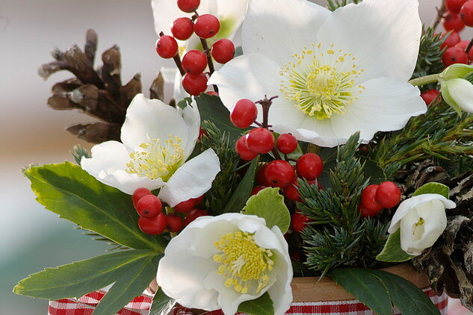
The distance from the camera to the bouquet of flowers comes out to 56.1 centimetres.
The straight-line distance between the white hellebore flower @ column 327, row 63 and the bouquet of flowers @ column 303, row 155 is 3.8 centimetres.
